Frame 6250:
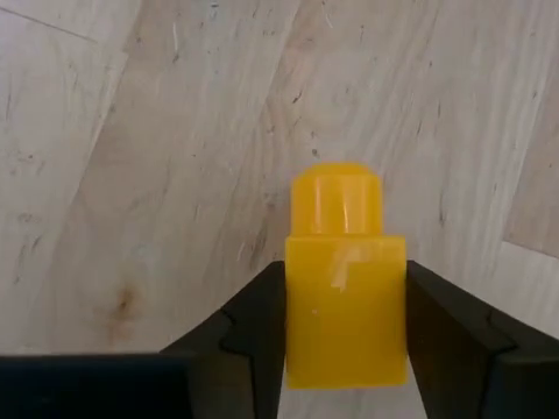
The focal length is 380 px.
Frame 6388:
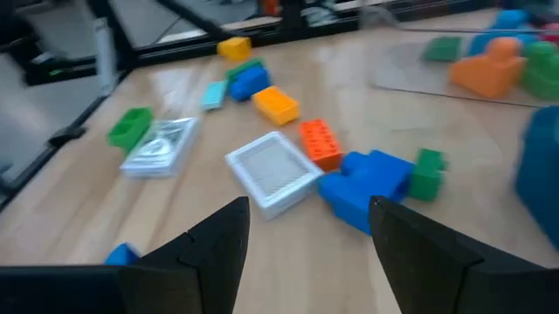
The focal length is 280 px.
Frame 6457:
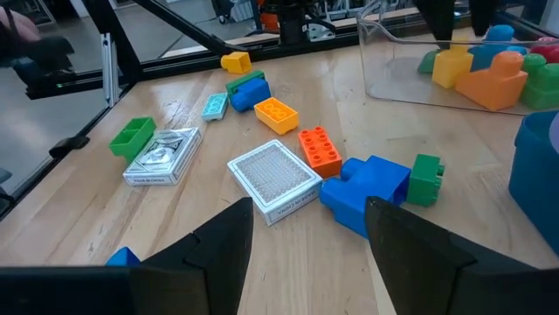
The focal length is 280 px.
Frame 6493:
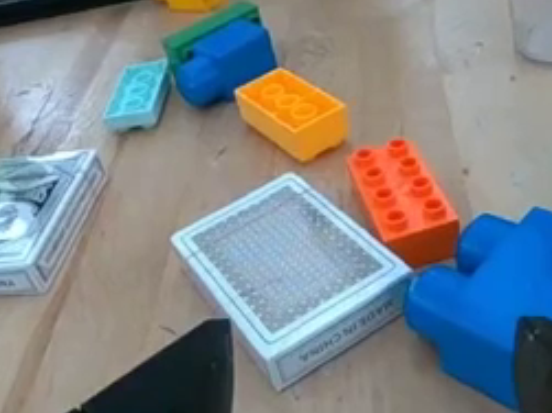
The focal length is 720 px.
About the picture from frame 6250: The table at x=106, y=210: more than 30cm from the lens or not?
no
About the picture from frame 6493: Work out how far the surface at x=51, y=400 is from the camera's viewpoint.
around 28.4cm
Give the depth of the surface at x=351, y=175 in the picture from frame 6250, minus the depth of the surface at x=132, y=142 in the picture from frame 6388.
-25.3cm
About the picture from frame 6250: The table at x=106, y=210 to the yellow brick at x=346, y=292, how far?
around 8.0cm
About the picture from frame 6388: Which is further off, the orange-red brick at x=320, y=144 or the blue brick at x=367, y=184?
the orange-red brick
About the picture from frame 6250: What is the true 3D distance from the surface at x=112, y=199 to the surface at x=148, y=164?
around 1.6cm
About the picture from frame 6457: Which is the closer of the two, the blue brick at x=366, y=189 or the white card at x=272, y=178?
the blue brick
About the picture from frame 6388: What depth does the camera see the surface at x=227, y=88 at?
around 44.7cm
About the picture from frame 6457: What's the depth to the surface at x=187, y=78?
around 58.4cm
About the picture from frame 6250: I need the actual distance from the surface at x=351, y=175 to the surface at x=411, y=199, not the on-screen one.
around 3.6cm
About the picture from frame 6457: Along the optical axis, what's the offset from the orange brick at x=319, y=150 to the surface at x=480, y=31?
around 4.6cm
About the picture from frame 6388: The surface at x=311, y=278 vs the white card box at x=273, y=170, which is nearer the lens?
the surface at x=311, y=278
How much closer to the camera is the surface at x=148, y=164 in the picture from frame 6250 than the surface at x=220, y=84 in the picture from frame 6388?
32.6cm
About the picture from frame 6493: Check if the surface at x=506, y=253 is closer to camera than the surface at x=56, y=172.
yes
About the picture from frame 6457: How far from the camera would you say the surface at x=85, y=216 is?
around 31.8cm
